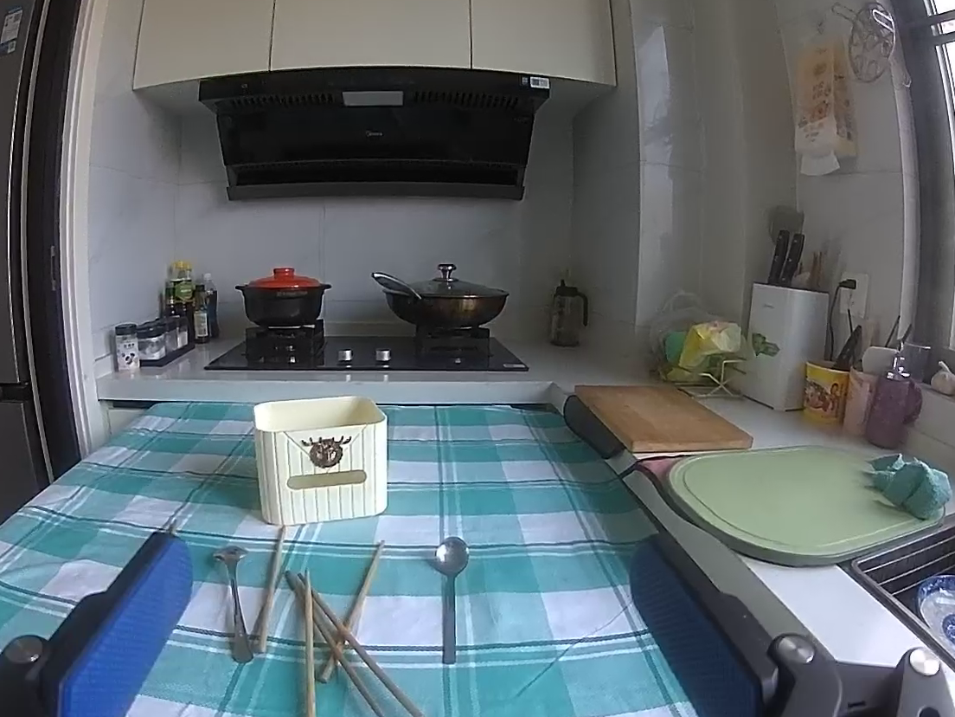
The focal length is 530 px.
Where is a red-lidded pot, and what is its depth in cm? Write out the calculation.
Pixel: (277, 300)
Edges: (243, 297), (322, 297)
Span in pixels = 322 − 243 = 79 px
Physical span ≈ 20.7 cm
Distance from the camera = focal length × physical span / span in pixels = 530 × 20.7 / 79 = 138.9 cm
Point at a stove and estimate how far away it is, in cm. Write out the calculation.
Pixel: (272, 347)
Edges: (238, 345), (507, 348)
Span in pixels = √((507 − 238)² + (348 − 345)²) = 269 px
Physical span ≈ 72.1 cm
Distance from the camera = focal length × physical span / span in pixels = 530 × 72.1 / 269 = 142.1 cm
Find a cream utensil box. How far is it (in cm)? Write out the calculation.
Pixel: (320, 453)
Edges: (257, 464), (387, 455)
Span in pixels = √((387 − 257)² + (464 − 455)²) = 130 px
Physical span ≈ 16.0 cm
Distance from the camera = focal length × physical span / span in pixels = 530 × 16.0 / 130 = 65.2 cm
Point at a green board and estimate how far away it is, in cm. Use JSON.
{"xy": [781, 504], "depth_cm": 49.1}
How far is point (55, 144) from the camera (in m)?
0.889
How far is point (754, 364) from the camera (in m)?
0.949
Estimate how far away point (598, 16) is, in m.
1.105
